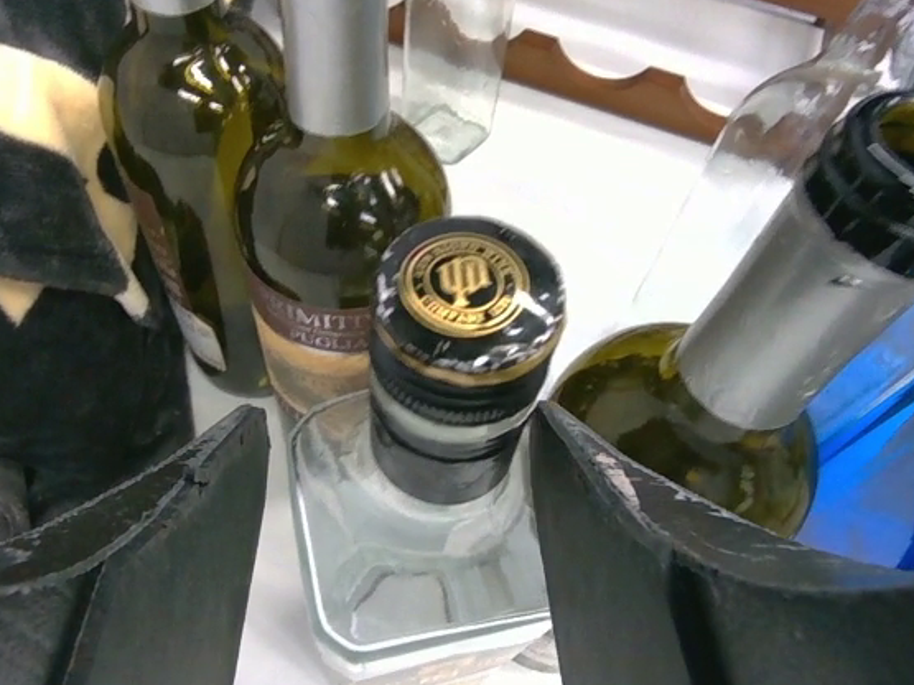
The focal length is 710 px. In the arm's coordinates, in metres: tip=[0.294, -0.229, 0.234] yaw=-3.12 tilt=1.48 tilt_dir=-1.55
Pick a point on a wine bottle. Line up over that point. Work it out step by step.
Wine bottle: pixel (349, 183)
Spot straight below the gripper: (397, 418)
Error right in the picture ≈ -0.014 m
Error up in the picture ≈ 0.083 m
Picture right, in the arm's axes = (cos(yaw), sin(yaw)) = (cos(-3.12), sin(-3.12)) = (-1.000, -0.022)
Picture up, in the arm's axes = (-sin(yaw), cos(yaw)) = (0.022, -1.000)
Move = error right × picture right + error up × picture up = -0.014 × (-1.000, -0.022) + 0.083 × (0.022, -1.000) = (0.016, -0.083) m
Goal = tip + move = (0.294, -0.229) + (0.016, -0.083) = (0.310, -0.312) m
Distance to move = √(0.016² + (-0.083)²) = 0.085 m
Lined up to begin with (within 0.02 m)? 0.085 ≥ 0.02, so no
